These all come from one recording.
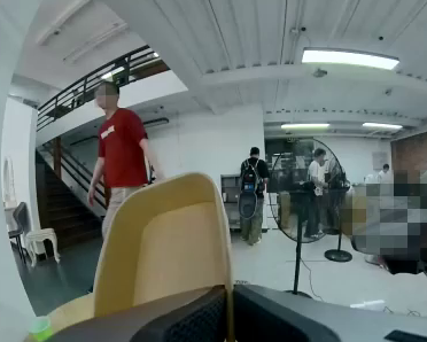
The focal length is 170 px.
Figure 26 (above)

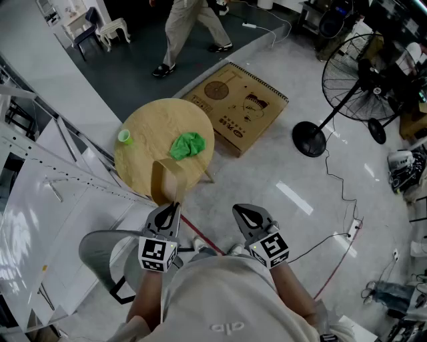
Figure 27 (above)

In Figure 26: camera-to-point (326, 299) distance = 1.16 metres.
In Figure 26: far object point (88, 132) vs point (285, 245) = Point (88, 132).
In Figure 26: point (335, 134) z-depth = 4.43 metres.
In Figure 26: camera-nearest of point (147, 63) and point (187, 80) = Point (187, 80).
